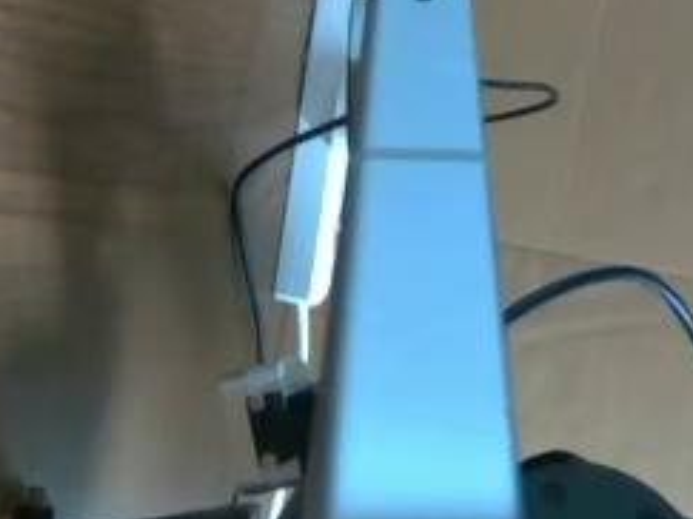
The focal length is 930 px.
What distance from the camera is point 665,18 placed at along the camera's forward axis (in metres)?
0.90

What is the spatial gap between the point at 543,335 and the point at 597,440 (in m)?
0.12

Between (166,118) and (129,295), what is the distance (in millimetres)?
76

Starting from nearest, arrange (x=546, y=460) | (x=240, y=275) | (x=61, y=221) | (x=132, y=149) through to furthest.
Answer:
(x=546, y=460), (x=61, y=221), (x=132, y=149), (x=240, y=275)

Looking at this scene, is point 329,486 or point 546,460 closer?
point 329,486

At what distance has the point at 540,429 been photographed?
985 millimetres

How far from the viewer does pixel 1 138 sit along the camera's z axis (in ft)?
0.94

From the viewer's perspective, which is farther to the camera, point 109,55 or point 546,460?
point 109,55

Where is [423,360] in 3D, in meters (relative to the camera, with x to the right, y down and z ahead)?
(0.006, 0.008, 0.071)

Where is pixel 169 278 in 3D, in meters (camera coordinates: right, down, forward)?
(-0.080, 0.008, 0.432)

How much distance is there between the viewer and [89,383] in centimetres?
37.8

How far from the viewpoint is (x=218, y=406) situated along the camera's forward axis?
1.763ft

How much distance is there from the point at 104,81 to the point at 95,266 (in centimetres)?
7.2

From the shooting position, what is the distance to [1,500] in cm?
33.2

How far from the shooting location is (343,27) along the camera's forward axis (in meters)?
0.56

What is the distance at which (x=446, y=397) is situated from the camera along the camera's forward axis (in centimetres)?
6.9

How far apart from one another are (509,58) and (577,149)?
0.12m

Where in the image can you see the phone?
(417, 238)
